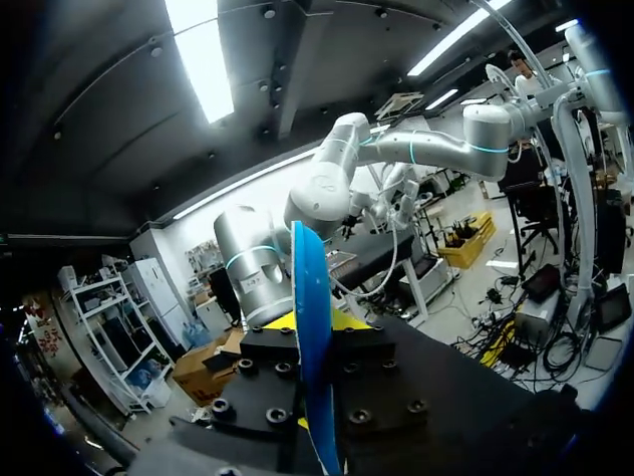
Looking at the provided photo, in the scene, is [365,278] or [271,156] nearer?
[365,278]

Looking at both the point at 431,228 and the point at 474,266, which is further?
the point at 431,228

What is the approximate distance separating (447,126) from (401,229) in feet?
18.119

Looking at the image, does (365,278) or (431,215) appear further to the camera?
(431,215)

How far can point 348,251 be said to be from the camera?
1752 millimetres

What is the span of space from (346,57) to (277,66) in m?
1.277

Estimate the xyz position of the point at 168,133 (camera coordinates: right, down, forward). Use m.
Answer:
(-2.277, -1.571, 2.340)

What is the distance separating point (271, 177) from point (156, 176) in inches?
101.01

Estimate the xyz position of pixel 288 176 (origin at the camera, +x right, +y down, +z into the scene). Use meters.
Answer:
(-0.656, -1.409, 4.681)

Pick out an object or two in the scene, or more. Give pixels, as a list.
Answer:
- insole [310,327]

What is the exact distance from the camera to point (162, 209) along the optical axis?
144.70 inches

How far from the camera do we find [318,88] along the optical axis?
331.7 centimetres

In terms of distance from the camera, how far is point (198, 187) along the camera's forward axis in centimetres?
385.6

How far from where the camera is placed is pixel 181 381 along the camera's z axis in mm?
1159

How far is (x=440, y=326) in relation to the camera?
133.0 cm

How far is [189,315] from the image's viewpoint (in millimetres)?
3555

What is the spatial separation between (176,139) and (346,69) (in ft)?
10.474

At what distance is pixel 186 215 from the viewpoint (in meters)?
4.224
